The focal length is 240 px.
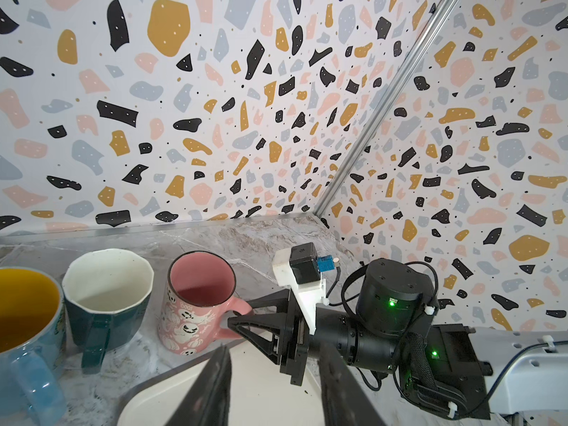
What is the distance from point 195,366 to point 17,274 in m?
0.221

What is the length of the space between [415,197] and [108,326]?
78.1 cm

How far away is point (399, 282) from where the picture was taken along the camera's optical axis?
0.814 ft

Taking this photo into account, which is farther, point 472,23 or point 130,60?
point 472,23

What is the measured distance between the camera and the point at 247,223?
65.0 centimetres

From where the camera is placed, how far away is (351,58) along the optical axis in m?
0.589

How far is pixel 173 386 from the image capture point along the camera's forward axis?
11.80 inches

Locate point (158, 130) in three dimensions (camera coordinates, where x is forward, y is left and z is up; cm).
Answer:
(41.3, 21.8, 13.2)

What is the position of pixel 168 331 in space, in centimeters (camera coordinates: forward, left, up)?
(30.7, 15.4, -14.8)

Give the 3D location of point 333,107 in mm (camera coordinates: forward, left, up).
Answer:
(655, -132, 260)

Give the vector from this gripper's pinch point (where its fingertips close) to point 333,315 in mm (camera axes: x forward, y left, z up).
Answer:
(196, -64, -62)

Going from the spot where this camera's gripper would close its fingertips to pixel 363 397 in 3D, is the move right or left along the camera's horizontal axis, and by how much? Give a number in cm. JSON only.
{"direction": "right", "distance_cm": 2.6}

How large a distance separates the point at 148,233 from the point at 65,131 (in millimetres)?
204

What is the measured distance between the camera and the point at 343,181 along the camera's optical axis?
0.881 metres

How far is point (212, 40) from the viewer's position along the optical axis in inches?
15.12

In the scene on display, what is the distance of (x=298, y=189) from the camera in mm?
792

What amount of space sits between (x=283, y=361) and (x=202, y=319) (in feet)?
0.362

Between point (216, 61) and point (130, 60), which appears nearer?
point (130, 60)

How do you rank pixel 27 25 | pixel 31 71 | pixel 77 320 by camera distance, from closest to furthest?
pixel 77 320 < pixel 27 25 < pixel 31 71

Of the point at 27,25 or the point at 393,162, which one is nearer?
the point at 27,25

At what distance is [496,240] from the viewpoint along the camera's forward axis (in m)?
0.623

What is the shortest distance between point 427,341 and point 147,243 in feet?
1.547

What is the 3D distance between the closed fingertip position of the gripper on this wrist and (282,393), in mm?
337

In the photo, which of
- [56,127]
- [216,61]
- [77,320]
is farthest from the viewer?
[216,61]

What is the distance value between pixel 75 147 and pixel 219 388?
42.9 cm

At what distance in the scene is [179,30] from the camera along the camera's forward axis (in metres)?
0.350

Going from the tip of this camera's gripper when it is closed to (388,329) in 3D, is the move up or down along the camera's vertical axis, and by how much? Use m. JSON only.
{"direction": "down", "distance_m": 0.061}
